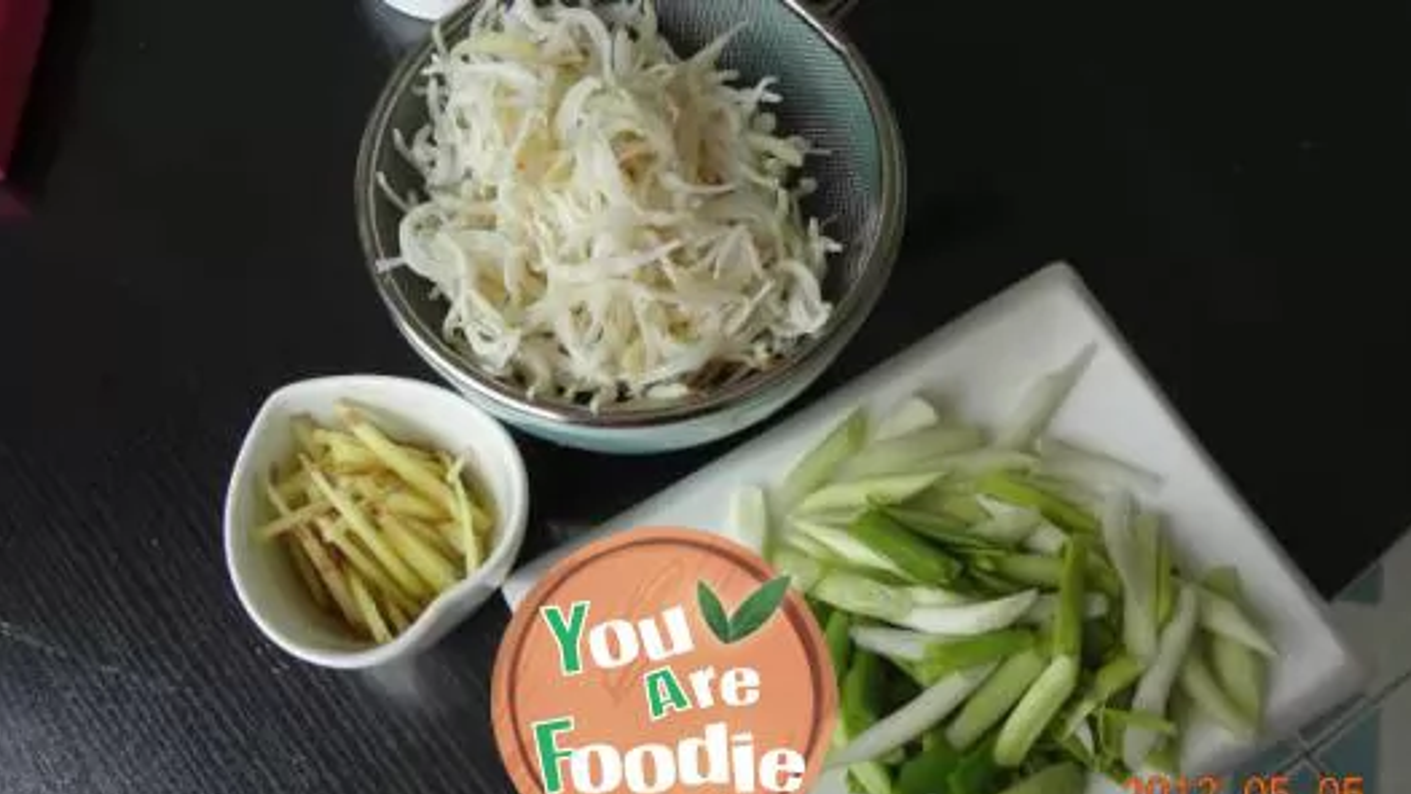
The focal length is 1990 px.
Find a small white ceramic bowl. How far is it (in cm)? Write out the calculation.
Position in the image: (398, 422)
Edge pixels: (248, 610), (489, 417)
Span in pixels = √((489 − 248)² + (610 − 417)²) = 309 px
Physical span ≈ 9.9 cm
Depth = focal length × physical span ÷ span in pixels = 1990 × 9.9 ÷ 309 = 63.8 cm
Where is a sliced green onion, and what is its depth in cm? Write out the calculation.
Position in the image: (1160, 677)
Edge pixels: (1127, 765), (1189, 588)
Span in pixels = √((1189 − 1127)² + (765 − 588)²) = 188 px
Physical span ≈ 5.8 cm
Depth = focal length × physical span ÷ span in pixels = 1990 × 5.8 ÷ 188 = 61.4 cm
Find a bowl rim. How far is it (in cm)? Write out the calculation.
Position in the image: (443, 602)
Edge pixels: (223, 556), (529, 489)
Span in pixels = √((529 − 223)² + (556 − 489)²) = 313 px
Physical span ≈ 9.9 cm
Depth = focal length × physical span ÷ span in pixels = 1990 × 9.9 ÷ 313 = 62.9 cm
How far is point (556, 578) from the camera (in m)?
0.65
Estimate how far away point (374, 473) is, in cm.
64.8
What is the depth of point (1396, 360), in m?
0.70
